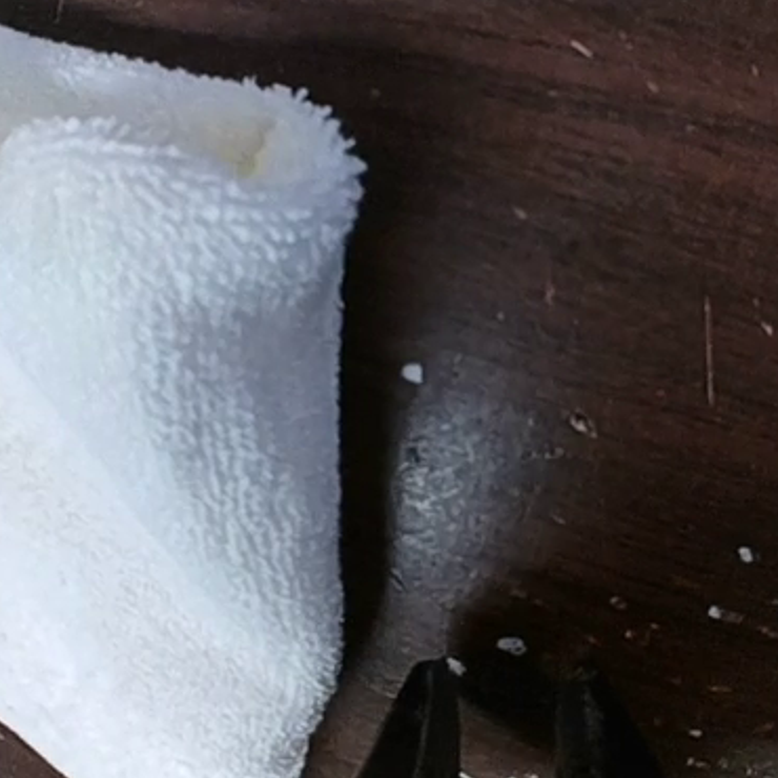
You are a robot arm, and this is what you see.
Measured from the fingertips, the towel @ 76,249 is 8.1 cm away.
